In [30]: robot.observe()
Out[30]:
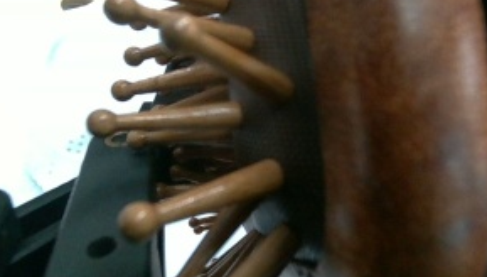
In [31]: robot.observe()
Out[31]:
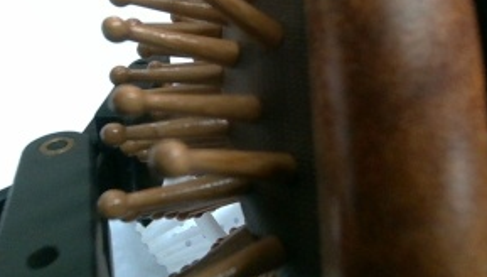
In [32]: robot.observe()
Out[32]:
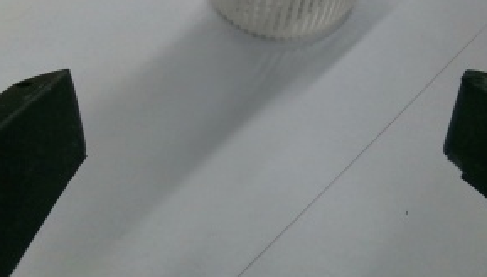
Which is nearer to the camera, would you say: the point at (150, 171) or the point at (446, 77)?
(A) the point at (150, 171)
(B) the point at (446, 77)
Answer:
A
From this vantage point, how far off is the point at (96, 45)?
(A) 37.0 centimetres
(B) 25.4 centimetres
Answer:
B
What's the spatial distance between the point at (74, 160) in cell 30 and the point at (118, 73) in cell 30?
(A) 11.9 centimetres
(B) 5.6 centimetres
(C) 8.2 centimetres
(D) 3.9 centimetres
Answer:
A
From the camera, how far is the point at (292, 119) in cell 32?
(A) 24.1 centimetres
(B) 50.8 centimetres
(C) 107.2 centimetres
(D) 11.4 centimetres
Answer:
A
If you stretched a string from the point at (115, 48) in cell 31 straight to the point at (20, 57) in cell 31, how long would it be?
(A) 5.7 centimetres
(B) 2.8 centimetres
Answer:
A
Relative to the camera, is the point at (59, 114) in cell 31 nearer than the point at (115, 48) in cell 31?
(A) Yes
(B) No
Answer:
A
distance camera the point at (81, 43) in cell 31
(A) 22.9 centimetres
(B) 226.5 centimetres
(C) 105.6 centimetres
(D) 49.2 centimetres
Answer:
A
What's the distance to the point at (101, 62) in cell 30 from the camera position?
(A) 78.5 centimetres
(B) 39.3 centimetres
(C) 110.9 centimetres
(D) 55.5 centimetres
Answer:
B
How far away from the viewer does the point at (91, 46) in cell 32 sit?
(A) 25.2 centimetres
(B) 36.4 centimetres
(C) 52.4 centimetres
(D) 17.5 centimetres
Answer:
A
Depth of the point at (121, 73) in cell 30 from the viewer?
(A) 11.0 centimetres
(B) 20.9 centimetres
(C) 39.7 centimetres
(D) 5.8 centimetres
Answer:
C
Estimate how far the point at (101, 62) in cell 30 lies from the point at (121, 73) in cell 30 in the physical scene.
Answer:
2.5 centimetres.
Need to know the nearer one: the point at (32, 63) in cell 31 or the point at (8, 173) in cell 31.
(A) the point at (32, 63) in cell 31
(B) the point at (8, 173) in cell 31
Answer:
B
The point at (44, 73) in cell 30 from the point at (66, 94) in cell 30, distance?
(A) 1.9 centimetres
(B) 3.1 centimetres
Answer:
B
